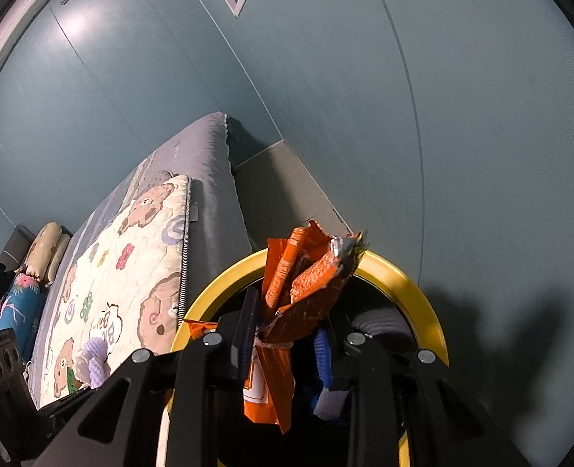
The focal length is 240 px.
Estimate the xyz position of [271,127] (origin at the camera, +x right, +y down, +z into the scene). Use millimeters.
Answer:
(-112, -760, 1593)

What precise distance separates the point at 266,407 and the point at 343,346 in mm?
64

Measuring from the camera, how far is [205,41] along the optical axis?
3.483ft

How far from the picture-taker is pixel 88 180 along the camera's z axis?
54.10 inches

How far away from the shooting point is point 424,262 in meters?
0.328

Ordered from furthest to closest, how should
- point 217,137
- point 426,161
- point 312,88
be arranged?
1. point 217,137
2. point 312,88
3. point 426,161

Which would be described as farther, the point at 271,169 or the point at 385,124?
the point at 271,169

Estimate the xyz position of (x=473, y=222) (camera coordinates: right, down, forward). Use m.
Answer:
(0.170, -0.010, 0.167)

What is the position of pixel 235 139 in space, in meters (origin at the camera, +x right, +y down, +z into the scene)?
(-0.363, -0.675, 1.582)

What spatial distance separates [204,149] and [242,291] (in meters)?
0.802

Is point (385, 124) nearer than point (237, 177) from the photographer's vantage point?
Yes

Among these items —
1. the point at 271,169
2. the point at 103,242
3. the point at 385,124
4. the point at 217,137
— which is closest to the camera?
the point at 385,124

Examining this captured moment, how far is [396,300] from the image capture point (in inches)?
6.99

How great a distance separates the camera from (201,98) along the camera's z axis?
1318mm

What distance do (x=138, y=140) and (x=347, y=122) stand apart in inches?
63.13

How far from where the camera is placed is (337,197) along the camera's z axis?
0.864m

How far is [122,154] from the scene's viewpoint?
1375 mm

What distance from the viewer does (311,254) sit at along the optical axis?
0.357 feet

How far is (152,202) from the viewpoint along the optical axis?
1.951 feet

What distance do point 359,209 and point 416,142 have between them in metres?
0.414

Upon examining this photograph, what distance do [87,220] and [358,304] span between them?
2.142 meters

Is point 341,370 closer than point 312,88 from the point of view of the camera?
Yes

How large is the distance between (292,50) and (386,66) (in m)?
0.281
